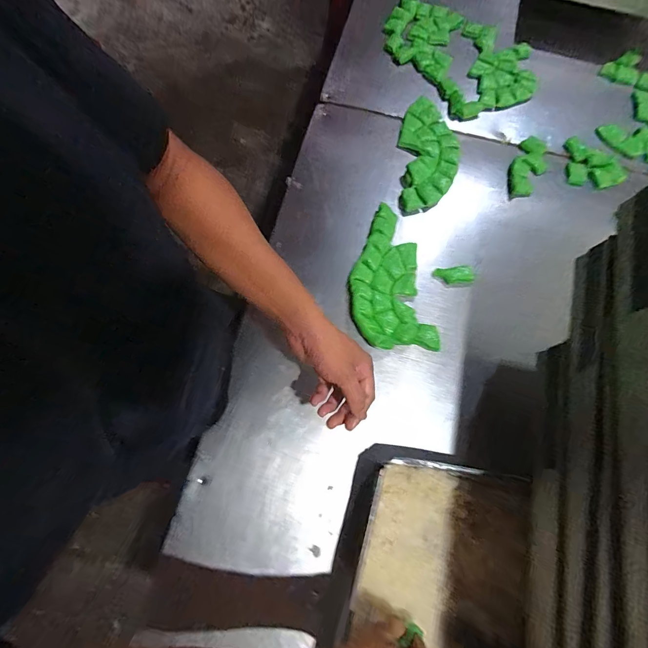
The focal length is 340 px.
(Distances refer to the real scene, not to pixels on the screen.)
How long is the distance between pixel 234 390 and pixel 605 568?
1.664 ft

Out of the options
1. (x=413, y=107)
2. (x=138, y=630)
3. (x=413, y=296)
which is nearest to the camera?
(x=138, y=630)

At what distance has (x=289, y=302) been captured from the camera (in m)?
0.375

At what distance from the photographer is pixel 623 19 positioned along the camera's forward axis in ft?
2.724

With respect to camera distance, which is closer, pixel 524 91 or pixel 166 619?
pixel 166 619

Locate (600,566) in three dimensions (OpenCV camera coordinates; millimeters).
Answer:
(307, 270, 379)

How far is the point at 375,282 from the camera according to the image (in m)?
0.595

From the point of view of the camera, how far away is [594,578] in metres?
0.381

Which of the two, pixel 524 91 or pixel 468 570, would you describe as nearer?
pixel 468 570

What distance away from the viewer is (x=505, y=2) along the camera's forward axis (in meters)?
0.967

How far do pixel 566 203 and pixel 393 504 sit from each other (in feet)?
2.195

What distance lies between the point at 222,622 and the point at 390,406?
0.371m

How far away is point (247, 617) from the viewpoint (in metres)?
0.463

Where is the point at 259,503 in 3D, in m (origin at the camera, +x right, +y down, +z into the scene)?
(-0.094, 0.261, 0.497)

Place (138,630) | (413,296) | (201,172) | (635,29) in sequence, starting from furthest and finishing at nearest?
(635,29)
(413,296)
(138,630)
(201,172)

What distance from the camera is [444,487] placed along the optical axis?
501 millimetres

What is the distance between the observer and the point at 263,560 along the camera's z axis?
47.5 cm

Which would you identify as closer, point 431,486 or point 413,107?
point 431,486

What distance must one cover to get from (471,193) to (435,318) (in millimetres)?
278

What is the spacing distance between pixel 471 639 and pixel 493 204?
2.318 ft

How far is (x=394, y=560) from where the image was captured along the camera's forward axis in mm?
465

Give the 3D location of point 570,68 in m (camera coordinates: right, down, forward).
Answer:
(0.606, -0.628, 0.838)

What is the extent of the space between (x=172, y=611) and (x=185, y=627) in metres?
0.026
